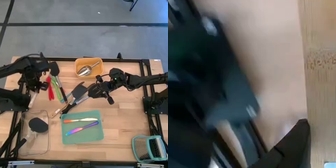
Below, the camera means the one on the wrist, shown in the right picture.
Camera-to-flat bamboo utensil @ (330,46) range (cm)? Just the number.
7.9

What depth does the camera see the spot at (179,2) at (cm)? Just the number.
22.7

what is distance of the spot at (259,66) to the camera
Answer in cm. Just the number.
27.0

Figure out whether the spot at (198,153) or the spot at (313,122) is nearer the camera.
spot at (313,122)

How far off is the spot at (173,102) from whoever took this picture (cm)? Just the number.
19.9

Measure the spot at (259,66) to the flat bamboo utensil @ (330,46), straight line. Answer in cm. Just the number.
19.2

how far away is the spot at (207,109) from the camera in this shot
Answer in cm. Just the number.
21.5

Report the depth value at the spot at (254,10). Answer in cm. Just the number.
23.4

